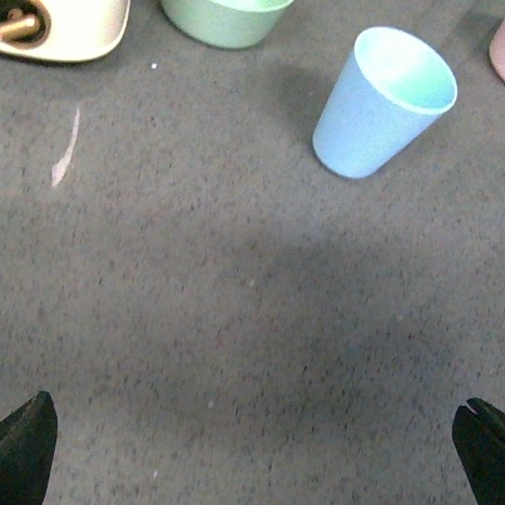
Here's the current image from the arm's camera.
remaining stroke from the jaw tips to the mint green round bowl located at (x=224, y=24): 35.8 cm
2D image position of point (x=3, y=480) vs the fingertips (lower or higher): lower
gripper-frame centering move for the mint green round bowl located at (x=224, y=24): right 0.6 cm, up 6.7 cm
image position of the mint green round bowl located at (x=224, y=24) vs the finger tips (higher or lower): higher
